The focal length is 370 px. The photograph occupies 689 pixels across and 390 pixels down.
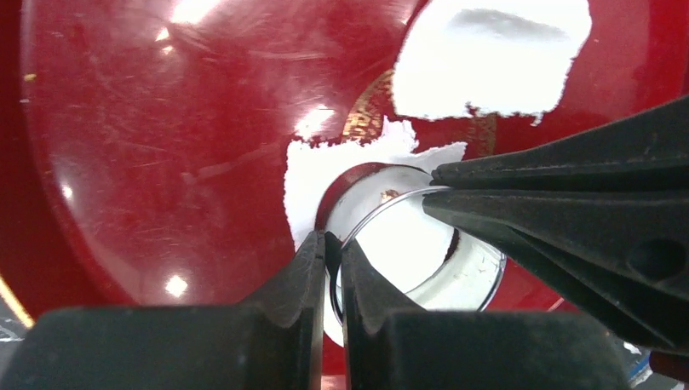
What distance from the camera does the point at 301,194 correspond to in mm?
147

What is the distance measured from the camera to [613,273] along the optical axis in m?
0.097

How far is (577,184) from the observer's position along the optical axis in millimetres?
98

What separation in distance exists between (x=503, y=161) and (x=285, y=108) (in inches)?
3.01

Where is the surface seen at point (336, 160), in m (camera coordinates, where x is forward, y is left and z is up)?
(0.146, 0.003, 0.014)

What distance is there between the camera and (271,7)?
0.121m

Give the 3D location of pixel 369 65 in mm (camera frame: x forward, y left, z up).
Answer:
(136, -9, 48)

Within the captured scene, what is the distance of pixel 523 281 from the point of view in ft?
0.660

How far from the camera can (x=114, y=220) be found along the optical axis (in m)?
0.129

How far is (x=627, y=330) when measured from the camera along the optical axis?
0.108m

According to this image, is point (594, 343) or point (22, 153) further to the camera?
point (22, 153)

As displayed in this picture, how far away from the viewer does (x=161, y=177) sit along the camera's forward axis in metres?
0.130

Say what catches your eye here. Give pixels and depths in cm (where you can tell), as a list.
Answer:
- ring (358, 197)
- thin torn scrap (311, 173): 14.5 cm
- red plate (154, 159): 12.7 cm
- dough (490, 53): 14.5 cm

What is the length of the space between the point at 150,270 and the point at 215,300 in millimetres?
29

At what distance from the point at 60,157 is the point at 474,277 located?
16.8 cm

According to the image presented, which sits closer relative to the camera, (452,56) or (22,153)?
(22,153)

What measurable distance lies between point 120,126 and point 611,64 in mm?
203
